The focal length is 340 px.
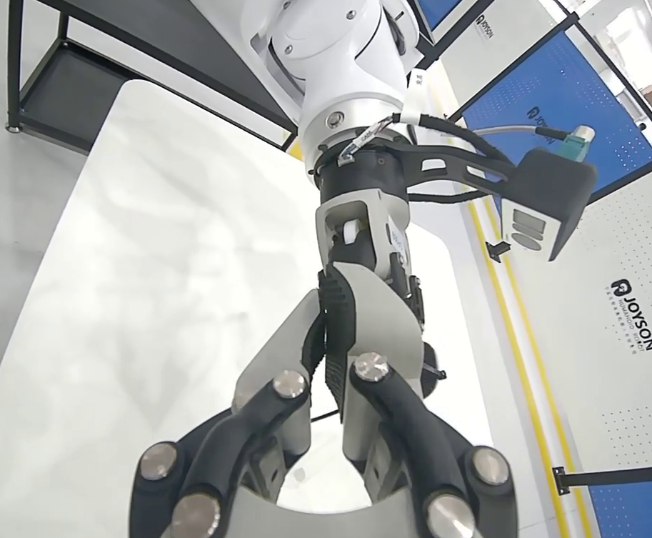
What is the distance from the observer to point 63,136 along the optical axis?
0.888 metres

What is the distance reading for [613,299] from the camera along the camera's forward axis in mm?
1330

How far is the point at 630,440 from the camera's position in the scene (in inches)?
48.61

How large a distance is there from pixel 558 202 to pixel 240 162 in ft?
1.118

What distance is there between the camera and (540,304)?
1551 mm

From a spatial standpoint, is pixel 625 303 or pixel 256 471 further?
pixel 625 303

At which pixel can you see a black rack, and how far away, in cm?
[61, 38], 93.8 cm

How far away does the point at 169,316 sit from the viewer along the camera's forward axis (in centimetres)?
30.8

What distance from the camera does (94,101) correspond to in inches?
37.79

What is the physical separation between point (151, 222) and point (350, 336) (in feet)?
0.935

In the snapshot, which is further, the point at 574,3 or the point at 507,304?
the point at 574,3

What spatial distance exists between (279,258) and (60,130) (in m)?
0.851

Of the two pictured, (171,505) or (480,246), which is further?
(480,246)

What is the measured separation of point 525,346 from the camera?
1.607 metres

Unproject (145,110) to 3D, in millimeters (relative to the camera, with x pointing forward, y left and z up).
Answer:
(369, 193, 168)

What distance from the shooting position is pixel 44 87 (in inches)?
34.74

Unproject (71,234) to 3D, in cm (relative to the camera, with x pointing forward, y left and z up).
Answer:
(28.5, 20.6, 2.7)

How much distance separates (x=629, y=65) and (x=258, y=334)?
5952 mm
